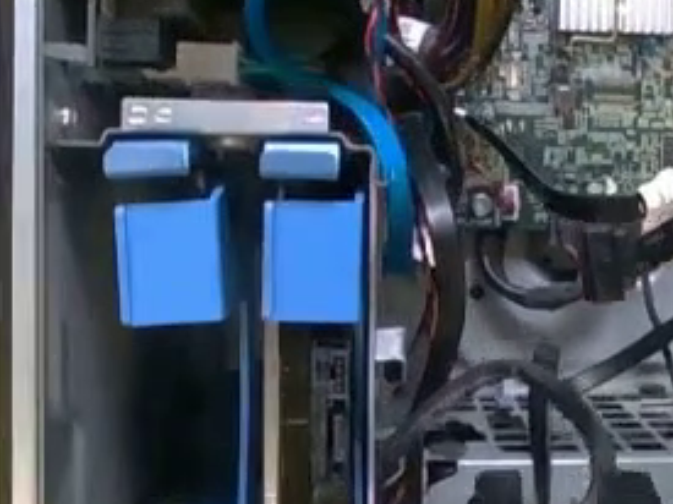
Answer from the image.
Operator: what is distance of point (287, 214) to the camera
Roughly is fine.
Robot: 21 cm
Operator: Distance of the disk at (314, 434) from the lens? Roughly is fine.
Robot: 22 cm
Operator: Is distance camera to point (155, 206) smaller than 40 cm? (yes/no)
Robot: yes
Operator: Please tell me the depth of point (505, 133) as seen from the camera. Roughly is fine.
Robot: 34 cm
Operator: what is distance of point (130, 382) to the camera
Roughly is fine.
Robot: 28 cm
Operator: Distance of point (25, 321) from the lens? Roughly is fine.
Robot: 20 cm
Operator: How far from point (170, 206) is the disk at (314, 434)? Roughly is fine.
Robot: 6 cm
